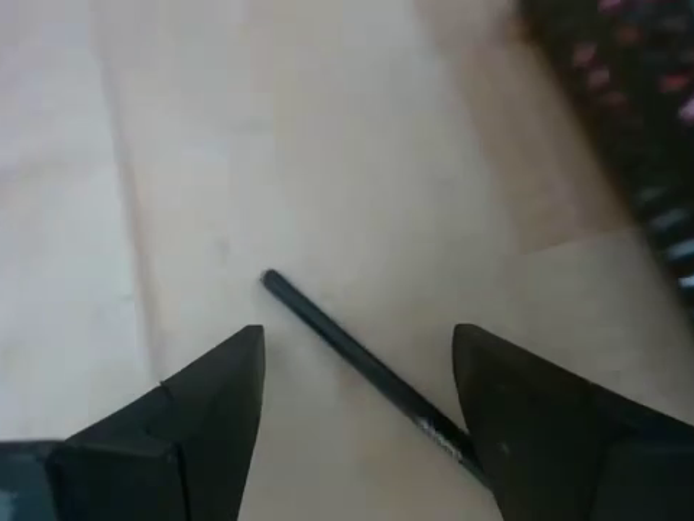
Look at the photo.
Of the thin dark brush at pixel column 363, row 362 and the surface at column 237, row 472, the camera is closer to the surface at column 237, row 472.
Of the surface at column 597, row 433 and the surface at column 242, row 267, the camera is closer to the surface at column 597, row 433.
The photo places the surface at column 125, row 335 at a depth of 10.9 centimetres.
